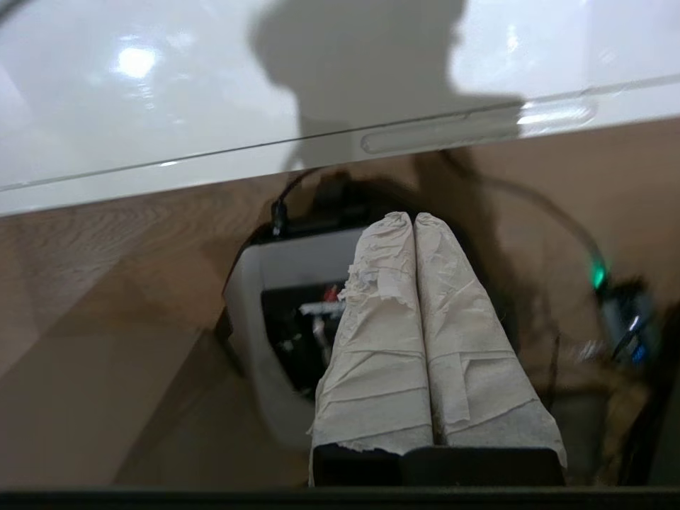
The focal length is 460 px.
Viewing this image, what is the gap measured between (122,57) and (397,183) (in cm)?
70.5

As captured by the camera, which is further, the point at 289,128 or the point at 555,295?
the point at 555,295

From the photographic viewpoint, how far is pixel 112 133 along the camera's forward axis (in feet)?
0.960

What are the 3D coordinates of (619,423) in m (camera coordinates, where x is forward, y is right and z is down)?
(1.018, 0.656, 0.395)

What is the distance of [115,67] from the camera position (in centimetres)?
26.7

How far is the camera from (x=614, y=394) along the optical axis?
1.006m

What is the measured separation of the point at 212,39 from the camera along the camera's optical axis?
248mm

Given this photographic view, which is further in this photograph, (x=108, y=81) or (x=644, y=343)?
(x=644, y=343)

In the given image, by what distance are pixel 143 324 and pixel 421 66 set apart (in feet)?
4.256

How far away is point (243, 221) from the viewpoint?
42.15 inches

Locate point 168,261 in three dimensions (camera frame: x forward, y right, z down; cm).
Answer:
(118.4, -43.1, 1.7)

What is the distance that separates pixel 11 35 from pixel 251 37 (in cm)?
13.9

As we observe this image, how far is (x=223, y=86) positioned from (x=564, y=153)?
29.41 inches

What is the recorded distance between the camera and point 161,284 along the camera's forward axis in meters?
1.236

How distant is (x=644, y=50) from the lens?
0.210 m

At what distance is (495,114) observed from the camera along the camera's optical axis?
24.1 centimetres

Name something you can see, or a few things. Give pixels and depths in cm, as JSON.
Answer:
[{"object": "recessed grip", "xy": [476, 129], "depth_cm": 24.8}]

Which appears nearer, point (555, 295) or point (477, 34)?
point (477, 34)
